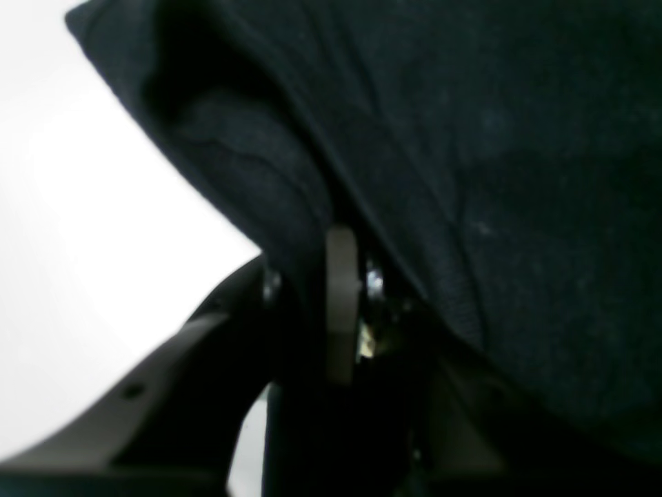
<question>Tell me the distance between the spot at pixel x=455, y=382 and the spot at pixel x=115, y=458. (Unit: inches) Reply in plain English.</question>
<answer>Roughly 2.0 inches in a straight line.</answer>
<question>Tell me the distance between the spot at pixel x=516, y=361 and the spot at pixel x=638, y=303. (Unit: inches) Reply in plain English.</question>
<answer>Roughly 1.7 inches in a straight line.</answer>
<question>Tell me the distance between the spot at pixel x=489, y=304 and the spot at pixel x=544, y=375. (Unit: inches) Reply in plain English.</question>
<answer>Roughly 1.2 inches in a straight line.</answer>
<question>Less than 12 inches between the lens and the spot at pixel x=489, y=304?</question>
<answer>Yes</answer>
<question>Am I right that the spot at pixel x=516, y=361 is closer to the camera than the spot at pixel x=455, y=382, or not?</question>
<answer>No</answer>
<question>Let me know the depth of the spot at pixel x=115, y=458. (Unit: inches) Reply in plain English.</question>
<answer>1.8 inches from the camera.</answer>
<question>Tell me the distance from the viewpoint to the spot at pixel x=638, y=303. (Unit: inches) Reply in plain English.</question>
<answer>The depth is 4.9 inches.</answer>
